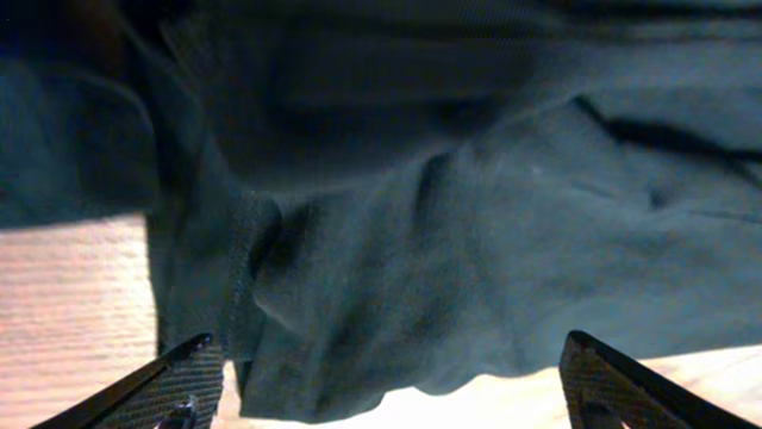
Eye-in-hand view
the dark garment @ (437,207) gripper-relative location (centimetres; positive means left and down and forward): -1.9, -1.6, 5.0
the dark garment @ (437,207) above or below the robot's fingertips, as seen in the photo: above
